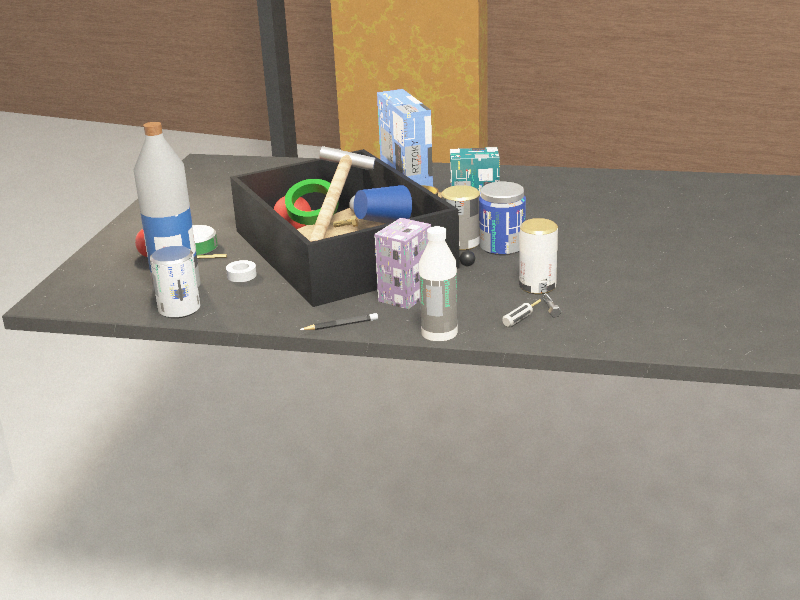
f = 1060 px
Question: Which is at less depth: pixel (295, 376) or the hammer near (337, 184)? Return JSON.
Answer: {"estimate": "hammer near (337, 184)"}

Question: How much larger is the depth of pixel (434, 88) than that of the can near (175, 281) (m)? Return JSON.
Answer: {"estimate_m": 2.06}

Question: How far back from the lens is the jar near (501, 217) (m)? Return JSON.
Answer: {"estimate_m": 2.00}

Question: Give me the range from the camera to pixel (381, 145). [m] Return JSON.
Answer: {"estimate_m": 2.30}

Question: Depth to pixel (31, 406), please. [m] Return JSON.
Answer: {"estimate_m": 3.30}

